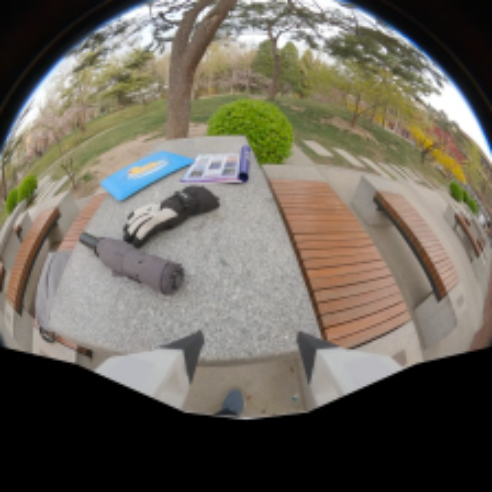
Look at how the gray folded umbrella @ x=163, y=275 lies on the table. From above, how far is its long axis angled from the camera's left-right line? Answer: 18 degrees
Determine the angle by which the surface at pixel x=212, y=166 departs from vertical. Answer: 88 degrees
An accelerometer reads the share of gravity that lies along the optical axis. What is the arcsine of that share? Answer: 47 degrees
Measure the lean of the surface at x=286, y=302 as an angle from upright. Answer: 90 degrees
